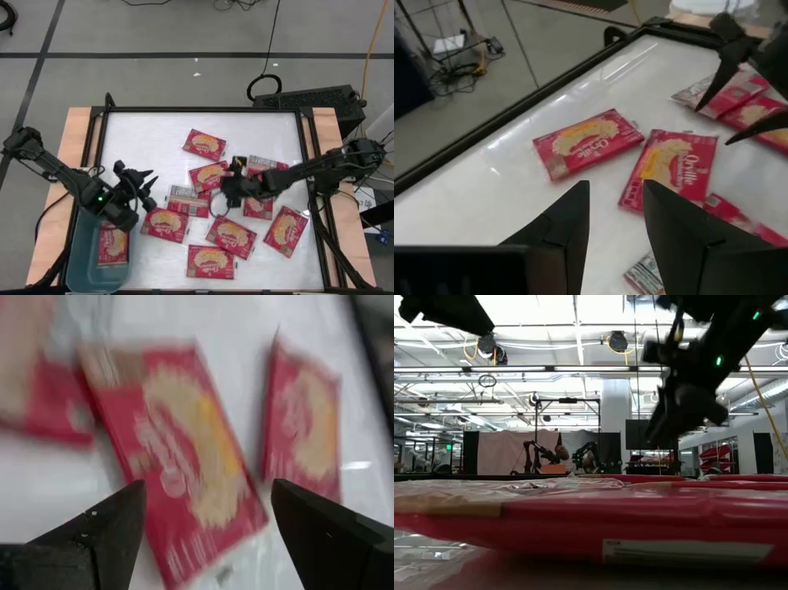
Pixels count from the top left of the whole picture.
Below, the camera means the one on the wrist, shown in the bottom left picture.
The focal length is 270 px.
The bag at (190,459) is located 2.0 inches from the end effector's fingertips.
